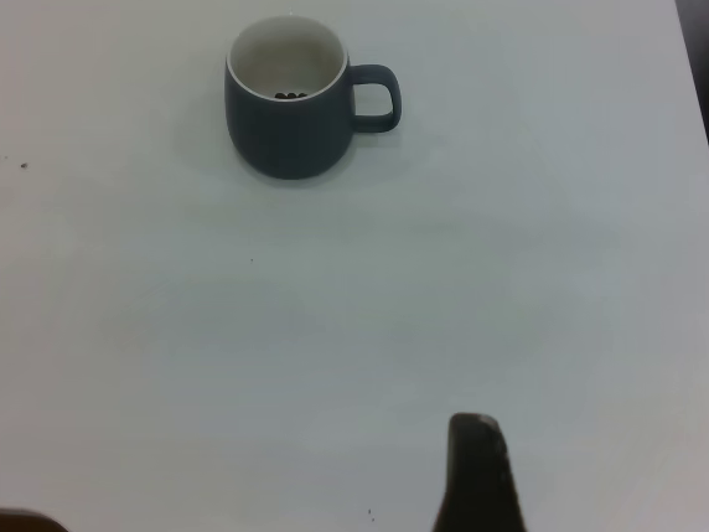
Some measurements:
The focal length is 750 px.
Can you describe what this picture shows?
A dark mug with a pale inside sits on a whitish surface, with a dark, blurry shape at the bottom edge and a brown object partly visible in a corner.
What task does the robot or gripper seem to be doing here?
It may be about to reach for or pick up the mug.
Depth reading at the grey cup at pixel (x=294, y=99)? Use m. Use a full sentence.
The depth of the grey cup at pixel (x=294, y=99) is 0.487 m.
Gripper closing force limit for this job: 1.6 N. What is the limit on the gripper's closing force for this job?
The closing force limit is 1.6 N.
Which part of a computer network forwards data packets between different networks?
A router
What's the depth of the surface at (x=368, y=325) in this frame? Use m. Use a full sentence.
Measured from the camera, the surface at (x=368, y=325) is 0.504 m away.
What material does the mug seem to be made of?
It looks like it is made of ceramic.
Identify whichever of the surface at (x=492, y=144) and the surface at (x=92, y=387) lies farther from the camera. Use a full sentence.
Between the surface at (x=492, y=144) and the surface at (x=92, y=387), the greater distance from the camera belongs to the surface at (x=492, y=144).
